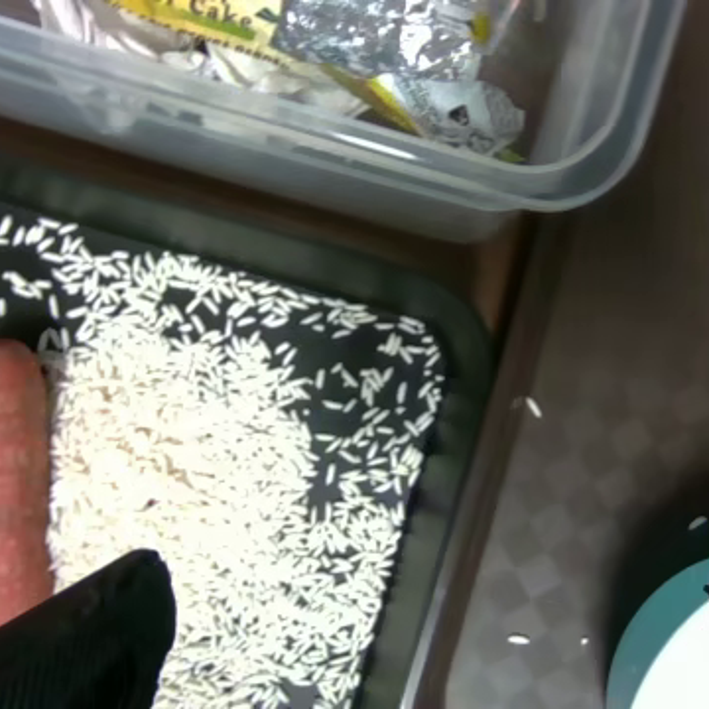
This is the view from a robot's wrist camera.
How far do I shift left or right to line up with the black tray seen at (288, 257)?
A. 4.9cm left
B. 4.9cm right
A.
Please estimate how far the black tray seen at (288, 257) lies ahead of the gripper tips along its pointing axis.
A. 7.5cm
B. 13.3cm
B.
